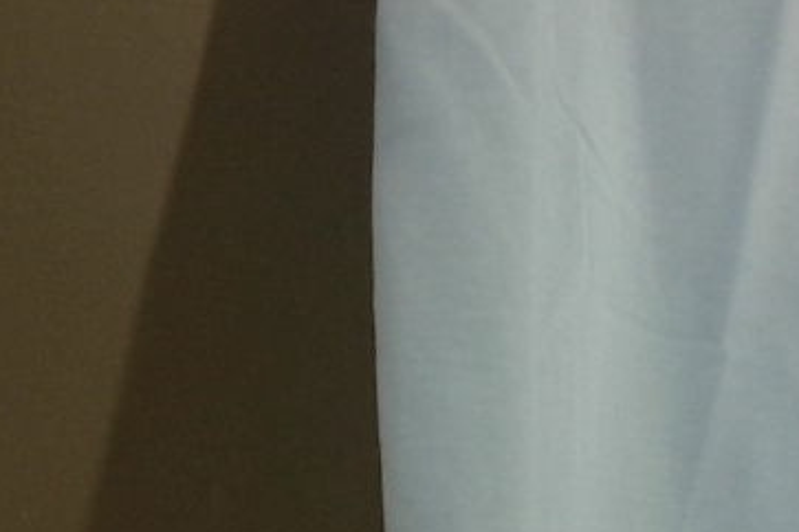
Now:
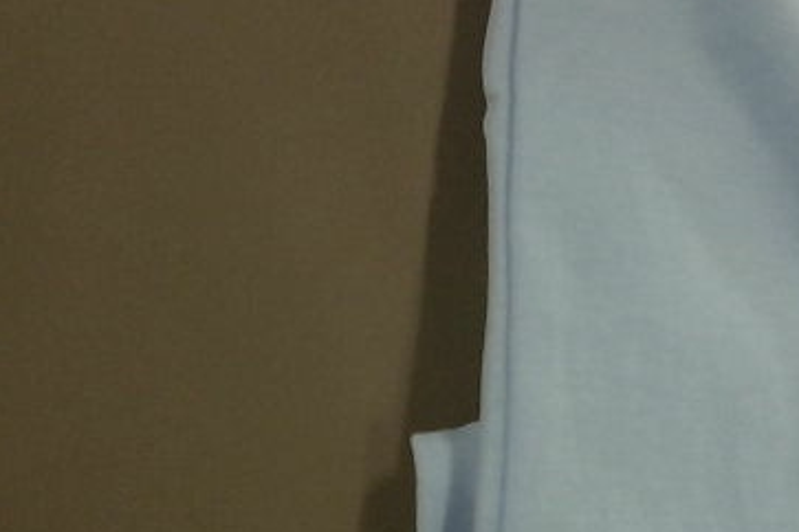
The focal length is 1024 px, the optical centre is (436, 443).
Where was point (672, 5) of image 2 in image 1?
out of view
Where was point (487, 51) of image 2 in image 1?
out of view
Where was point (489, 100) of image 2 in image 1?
out of view
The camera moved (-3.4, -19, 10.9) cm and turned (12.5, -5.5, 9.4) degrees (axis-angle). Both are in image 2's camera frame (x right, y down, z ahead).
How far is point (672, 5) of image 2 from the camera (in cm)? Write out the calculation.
Same point in image 1: out of view, so can't triangulate
Estimated depth ≈ 21.7 cm
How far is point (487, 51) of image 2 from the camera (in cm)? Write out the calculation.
Same point in image 1: out of view, so can't triangulate
Estimated depth ≈ 20.7 cm
